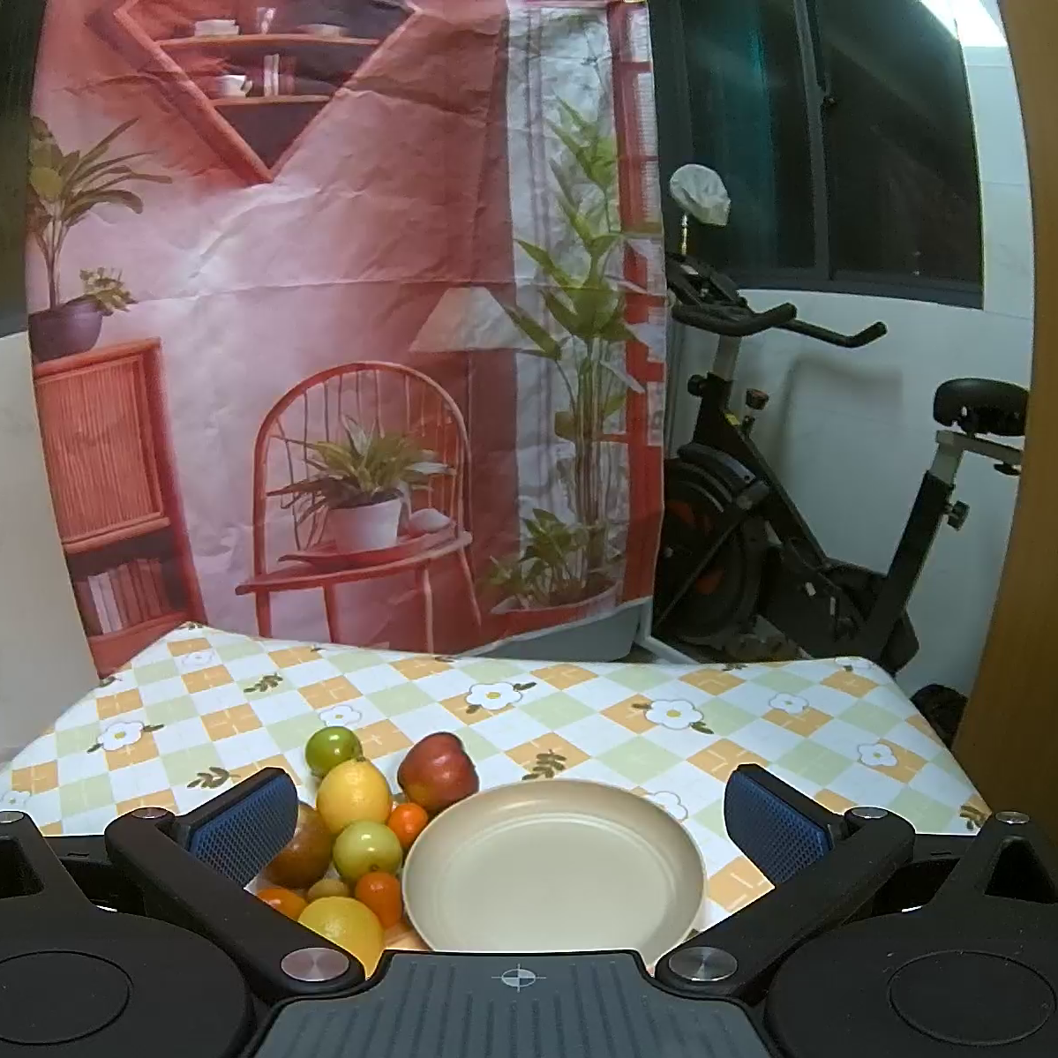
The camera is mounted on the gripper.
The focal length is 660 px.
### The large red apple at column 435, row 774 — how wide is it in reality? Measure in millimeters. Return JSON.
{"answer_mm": 54}

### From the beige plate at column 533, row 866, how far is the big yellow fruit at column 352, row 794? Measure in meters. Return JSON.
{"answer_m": 0.135}

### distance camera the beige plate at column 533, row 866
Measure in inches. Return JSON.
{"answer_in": 17.1}

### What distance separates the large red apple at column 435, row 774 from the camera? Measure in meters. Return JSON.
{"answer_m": 0.465}

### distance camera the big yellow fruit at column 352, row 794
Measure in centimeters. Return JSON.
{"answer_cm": 44.2}

